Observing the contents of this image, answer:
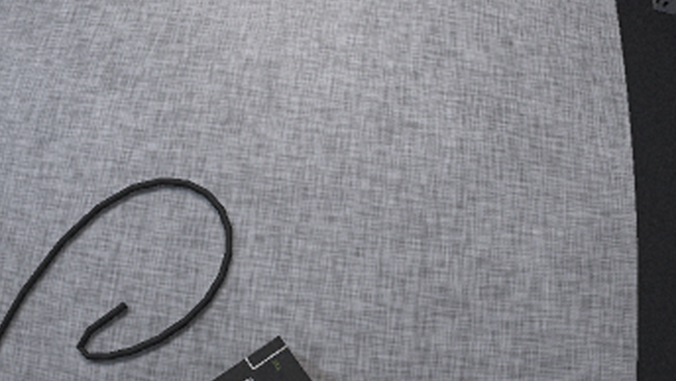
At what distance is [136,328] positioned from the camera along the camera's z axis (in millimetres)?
301

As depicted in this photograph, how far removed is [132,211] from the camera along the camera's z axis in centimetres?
32.1

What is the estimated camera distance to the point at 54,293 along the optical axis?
303 millimetres

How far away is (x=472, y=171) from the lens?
339 millimetres

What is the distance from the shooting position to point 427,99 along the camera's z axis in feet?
1.154

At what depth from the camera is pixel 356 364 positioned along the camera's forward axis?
303 mm

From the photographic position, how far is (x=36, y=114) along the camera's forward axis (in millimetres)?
335

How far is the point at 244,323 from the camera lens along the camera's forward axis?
306 millimetres

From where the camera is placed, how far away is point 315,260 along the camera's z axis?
319 mm
